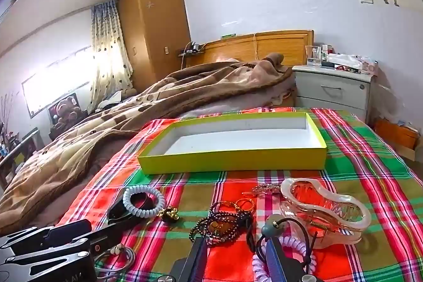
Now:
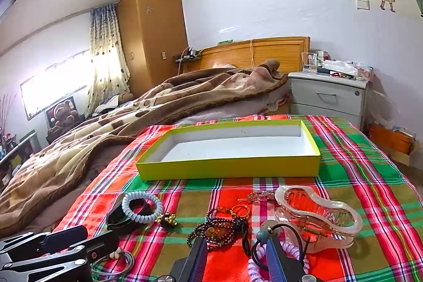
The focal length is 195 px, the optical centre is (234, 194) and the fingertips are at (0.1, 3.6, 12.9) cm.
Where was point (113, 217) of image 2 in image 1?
[114, 212]
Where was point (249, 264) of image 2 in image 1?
[254, 260]
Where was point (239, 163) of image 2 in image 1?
[243, 155]
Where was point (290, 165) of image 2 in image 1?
[296, 158]
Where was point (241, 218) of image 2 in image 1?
[245, 212]
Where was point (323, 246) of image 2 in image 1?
[331, 241]
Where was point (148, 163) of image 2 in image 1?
[150, 157]
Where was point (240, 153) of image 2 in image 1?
[244, 145]
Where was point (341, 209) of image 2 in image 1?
[349, 203]
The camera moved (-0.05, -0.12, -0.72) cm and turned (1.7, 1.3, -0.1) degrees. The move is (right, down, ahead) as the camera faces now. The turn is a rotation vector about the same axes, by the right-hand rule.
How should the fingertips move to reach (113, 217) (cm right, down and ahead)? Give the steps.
Match in image 1: (114, 212)
Lens distortion: too large to triangulate
Depth by eye ≈ 22.0 cm
Right of the camera ≈ -16.0 cm
Down from the camera ≈ 3.1 cm
Offset = (right, down, depth) − fingertips = (-16.0, 3.1, 22.0) − (0.1, 3.6, 12.9) = (-16.1, -0.5, 9.1) cm
If I closed now, would that point be between the fingertips? no
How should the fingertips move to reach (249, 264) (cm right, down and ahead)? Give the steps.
Match in image 1: (254, 260)
Lens distortion: small
Corrected for the turn = (254, 260) rotated by (-1.7, -1.3, 0.1) degrees = (250, 266)
Disparity in y = 266 − 264 = 2 px, too small to triangulate
Depth by eye ≈ 15.7 cm
Right of the camera ≈ 1.2 cm
Down from the camera ≈ 5.9 cm
Offset = (right, down, depth) − fingertips = (1.2, 5.9, 15.7) − (0.1, 3.6, 12.9) = (1.1, 2.3, 2.8) cm
If I closed now, would that point be between the fingertips? no
